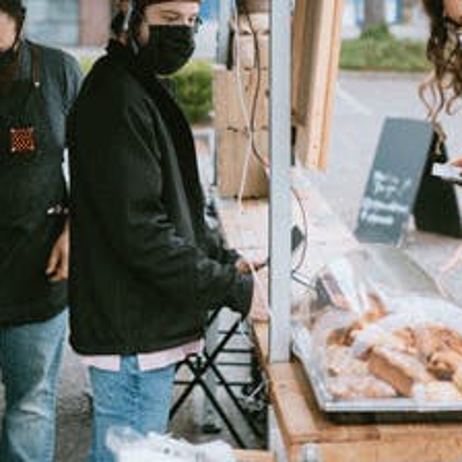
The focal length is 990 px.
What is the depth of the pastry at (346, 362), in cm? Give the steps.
Endpoints: (324, 363), (367, 363)
Real size ≈ 10.2 cm
Size in the image = 367 - 324 = 43 px
Distance from the camera = focal length · real size / size in the image = 990 · 10.2 / 43 = 234.8 cm
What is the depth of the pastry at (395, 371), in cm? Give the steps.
Endpoints: (372, 346), (421, 384)
Real size ≈ 14.2 cm
Size in the image = √((421 - 372)² + (384 - 346)²) = 62 px
Distance from the camera = focal length · real size / size in the image = 990 · 14.2 / 62 = 226.7 cm
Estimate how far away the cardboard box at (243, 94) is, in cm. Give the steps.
Endpoints: (240, 69), (240, 130)
Real size ≈ 29.5 cm
Size in the image = 130 - 69 = 61 px
Distance from the camera = focal length · real size / size in the image = 990 · 29.5 / 61 = 478.8 cm
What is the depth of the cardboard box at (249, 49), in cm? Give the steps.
Endpoints: (250, 33), (250, 69)
Real size ≈ 16.4 cm
Size in the image = 69 - 33 = 36 px
Distance from the camera = focal length · real size / size in the image = 990 · 16.4 / 36 = 451.0 cm
